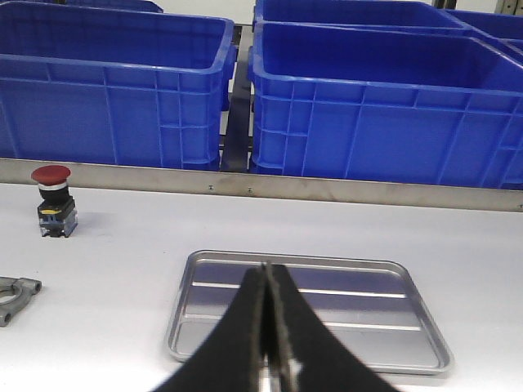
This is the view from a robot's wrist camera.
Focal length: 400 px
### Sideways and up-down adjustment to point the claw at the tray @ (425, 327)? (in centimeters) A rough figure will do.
15 to the right / 18 down

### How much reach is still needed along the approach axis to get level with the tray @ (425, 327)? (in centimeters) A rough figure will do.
20

